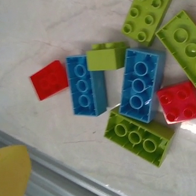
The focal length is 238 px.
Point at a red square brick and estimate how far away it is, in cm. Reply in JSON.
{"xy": [181, 101], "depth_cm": 20.4}
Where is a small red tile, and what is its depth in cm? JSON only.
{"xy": [49, 79], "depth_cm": 26.5}
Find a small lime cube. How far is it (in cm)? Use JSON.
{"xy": [108, 56], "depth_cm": 21.4}
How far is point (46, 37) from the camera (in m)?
0.285
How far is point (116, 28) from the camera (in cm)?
24.1
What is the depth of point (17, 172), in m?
0.084
